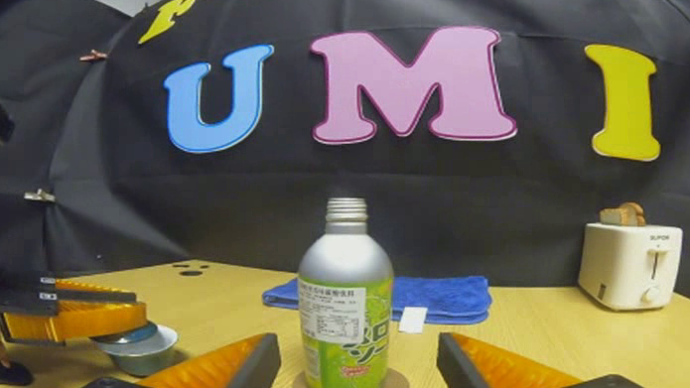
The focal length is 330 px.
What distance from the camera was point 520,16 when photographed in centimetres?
45.5

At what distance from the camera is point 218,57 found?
25.73 inches

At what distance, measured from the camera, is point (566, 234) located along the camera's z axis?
0.470m

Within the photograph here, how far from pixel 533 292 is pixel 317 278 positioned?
1.575 feet

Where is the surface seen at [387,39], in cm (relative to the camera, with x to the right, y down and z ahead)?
(8.0, -35.2, 55.2)

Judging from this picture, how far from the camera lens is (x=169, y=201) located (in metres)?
0.740

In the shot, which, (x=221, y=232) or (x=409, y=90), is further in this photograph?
(x=221, y=232)

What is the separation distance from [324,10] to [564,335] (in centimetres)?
79.7

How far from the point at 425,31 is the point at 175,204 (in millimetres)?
741

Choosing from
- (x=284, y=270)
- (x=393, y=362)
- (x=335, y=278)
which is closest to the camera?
(x=335, y=278)

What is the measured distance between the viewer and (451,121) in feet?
1.722

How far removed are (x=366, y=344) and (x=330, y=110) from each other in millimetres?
505

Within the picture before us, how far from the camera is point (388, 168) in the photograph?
0.576 m

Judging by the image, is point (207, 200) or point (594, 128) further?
point (207, 200)

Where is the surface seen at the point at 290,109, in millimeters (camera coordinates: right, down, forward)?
(-114, -200, 626)

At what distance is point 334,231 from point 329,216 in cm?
1.2

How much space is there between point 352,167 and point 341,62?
24.6 centimetres

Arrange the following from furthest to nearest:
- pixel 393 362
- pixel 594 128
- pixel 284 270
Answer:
pixel 284 270 → pixel 594 128 → pixel 393 362

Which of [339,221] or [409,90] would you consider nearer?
[339,221]

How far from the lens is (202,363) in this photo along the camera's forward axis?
105mm

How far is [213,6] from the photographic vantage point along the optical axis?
0.658 meters

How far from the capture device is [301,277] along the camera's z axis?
0.684 feet

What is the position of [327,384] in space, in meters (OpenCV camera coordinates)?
(-0.016, 0.171, 0.207)
